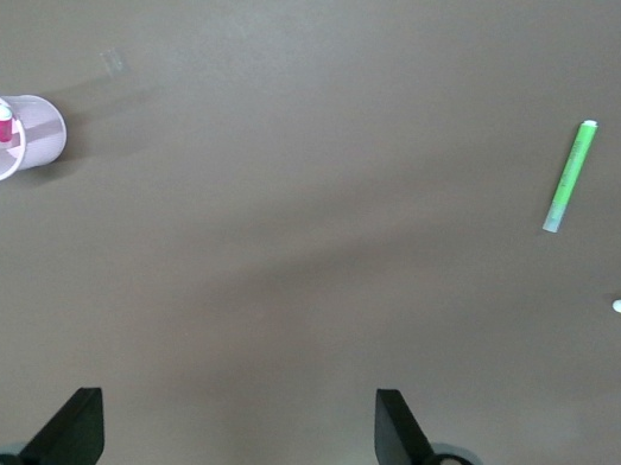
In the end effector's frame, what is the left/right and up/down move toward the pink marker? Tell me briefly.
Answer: Slide 0.243 m left and 0.141 m up.
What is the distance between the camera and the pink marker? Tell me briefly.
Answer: 0.429 m.
